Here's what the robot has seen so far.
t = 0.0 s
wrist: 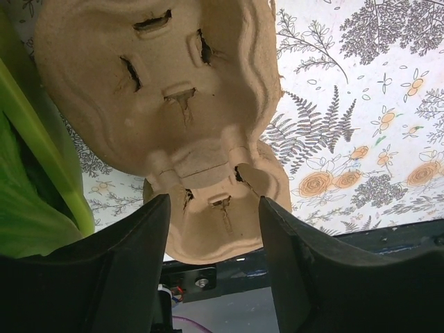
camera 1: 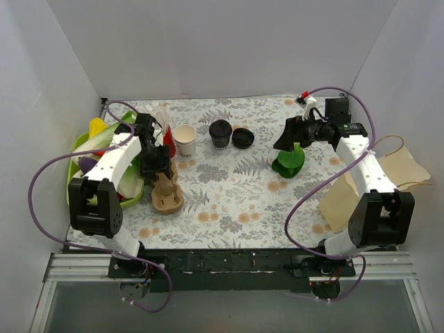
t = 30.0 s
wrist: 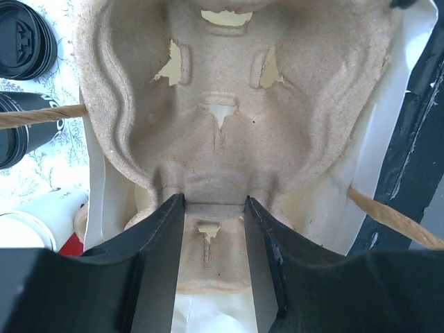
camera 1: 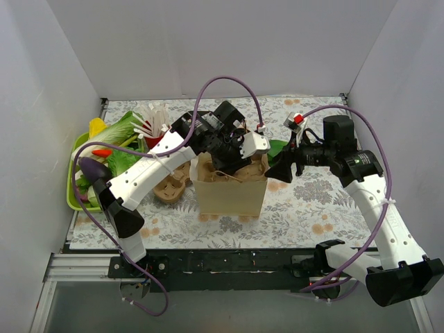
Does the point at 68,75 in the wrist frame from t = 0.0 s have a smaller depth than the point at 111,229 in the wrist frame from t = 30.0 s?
Yes.
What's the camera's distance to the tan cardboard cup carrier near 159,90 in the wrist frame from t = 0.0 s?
174 mm.
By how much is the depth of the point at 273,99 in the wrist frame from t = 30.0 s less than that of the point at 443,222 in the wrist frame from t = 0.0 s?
296 mm.
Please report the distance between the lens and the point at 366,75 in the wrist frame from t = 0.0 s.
227 mm.
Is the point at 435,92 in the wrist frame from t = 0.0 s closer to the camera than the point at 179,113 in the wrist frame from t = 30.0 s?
No.
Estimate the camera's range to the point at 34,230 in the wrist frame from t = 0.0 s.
103 mm.
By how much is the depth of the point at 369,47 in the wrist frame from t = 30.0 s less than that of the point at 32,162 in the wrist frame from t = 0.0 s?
40 mm.
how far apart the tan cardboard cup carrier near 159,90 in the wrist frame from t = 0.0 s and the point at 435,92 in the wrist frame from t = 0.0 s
255 mm.
